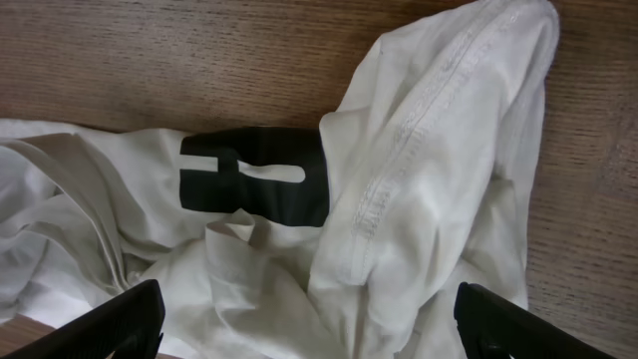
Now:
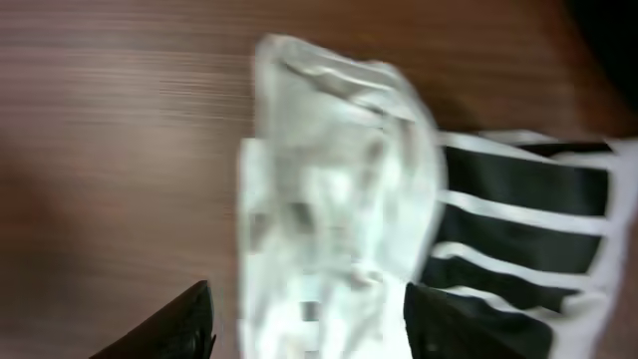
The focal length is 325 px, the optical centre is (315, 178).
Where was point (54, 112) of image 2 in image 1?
out of view
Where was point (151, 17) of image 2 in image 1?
out of view
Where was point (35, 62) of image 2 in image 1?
out of view
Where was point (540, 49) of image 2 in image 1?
out of view
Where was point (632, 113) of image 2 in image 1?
out of view
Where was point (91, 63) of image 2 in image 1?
out of view
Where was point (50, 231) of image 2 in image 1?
out of view
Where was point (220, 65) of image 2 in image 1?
out of view
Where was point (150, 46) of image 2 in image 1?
out of view
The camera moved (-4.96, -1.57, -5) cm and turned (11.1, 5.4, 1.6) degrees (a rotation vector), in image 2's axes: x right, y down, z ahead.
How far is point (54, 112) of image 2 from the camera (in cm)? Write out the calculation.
Match in image 1: out of view, so can't triangulate
Estimated depth ≈ 23.4 cm
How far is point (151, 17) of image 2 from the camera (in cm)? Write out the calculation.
Match in image 1: out of view, so can't triangulate
Estimated depth ≈ 21.7 cm
